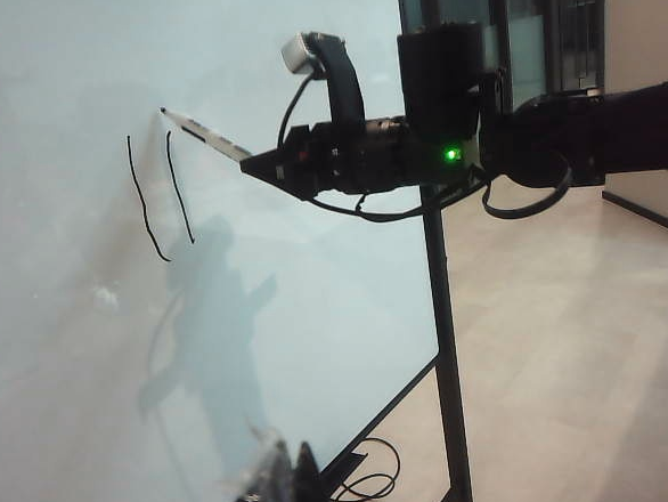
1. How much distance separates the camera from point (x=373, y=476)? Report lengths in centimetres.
About 164.0 centimetres
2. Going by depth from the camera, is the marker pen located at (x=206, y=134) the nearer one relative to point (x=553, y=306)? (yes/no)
Yes
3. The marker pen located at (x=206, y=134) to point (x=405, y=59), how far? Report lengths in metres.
About 0.240 metres
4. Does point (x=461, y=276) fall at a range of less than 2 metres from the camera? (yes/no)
No
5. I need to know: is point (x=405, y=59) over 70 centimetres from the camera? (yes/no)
No
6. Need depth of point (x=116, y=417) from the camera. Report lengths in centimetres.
About 51.2 centimetres
